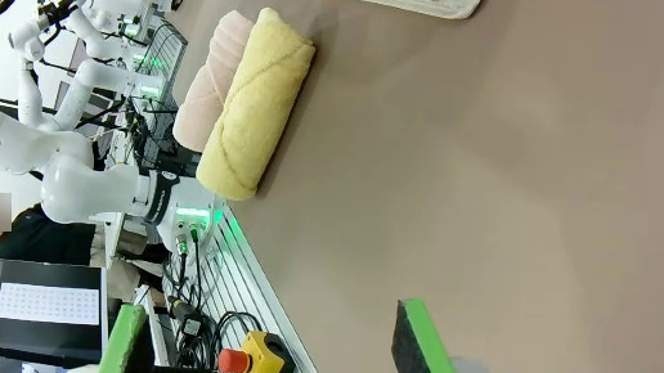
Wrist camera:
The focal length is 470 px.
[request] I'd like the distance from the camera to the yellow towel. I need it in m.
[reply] 0.504 m
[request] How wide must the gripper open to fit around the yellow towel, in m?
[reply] 0.074 m
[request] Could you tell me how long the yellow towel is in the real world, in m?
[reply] 0.218 m
